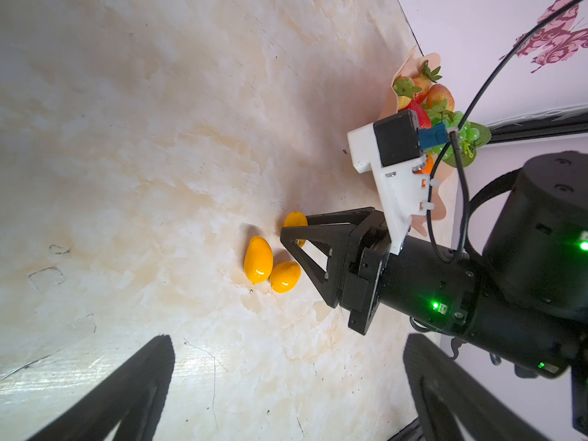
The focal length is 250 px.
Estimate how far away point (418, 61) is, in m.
0.35
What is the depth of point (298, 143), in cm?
26.6
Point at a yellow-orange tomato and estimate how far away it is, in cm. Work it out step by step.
Pixel: (259, 254)
Endpoints: (244, 259), (272, 260)
Size in the image = sqrt((272 - 244)^2 + (260 - 259)^2) = 28 px
True size ≈ 2.5 cm
Depth = focal length * true size / size in the image = 250 * 2.5 / 28 = 22.3 cm
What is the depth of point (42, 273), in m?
0.14
